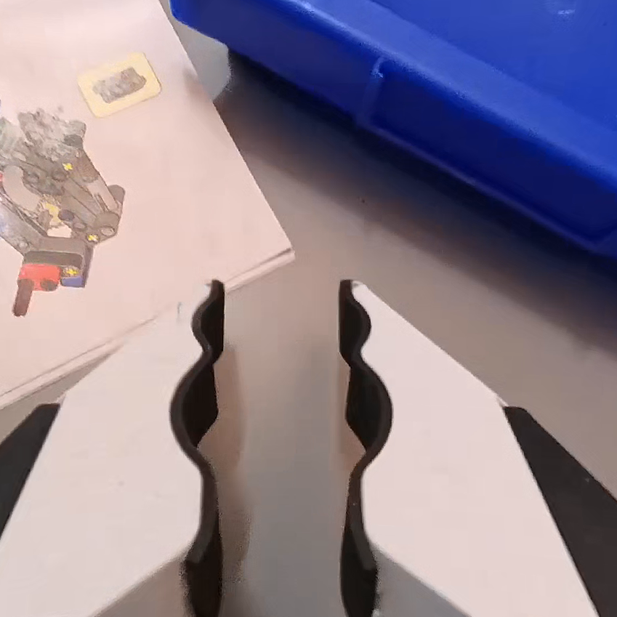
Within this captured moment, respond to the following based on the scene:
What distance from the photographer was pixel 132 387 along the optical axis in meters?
0.094

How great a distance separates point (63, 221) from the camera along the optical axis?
174mm

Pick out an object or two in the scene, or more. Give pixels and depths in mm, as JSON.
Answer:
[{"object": "manual", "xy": [7, 65], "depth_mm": 187}, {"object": "blue bin", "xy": [566, 4], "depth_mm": 229}]

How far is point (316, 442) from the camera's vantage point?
167 millimetres

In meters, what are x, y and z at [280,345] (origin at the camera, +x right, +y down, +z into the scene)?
(-0.009, 0.012, 0.175)

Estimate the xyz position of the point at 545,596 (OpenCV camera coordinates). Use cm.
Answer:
(2.6, 3.2, 6.5)

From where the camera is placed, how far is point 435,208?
0.197 meters

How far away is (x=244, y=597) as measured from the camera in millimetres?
151

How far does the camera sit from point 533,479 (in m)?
0.080

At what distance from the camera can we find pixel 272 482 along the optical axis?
0.530 ft

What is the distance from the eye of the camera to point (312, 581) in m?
0.155
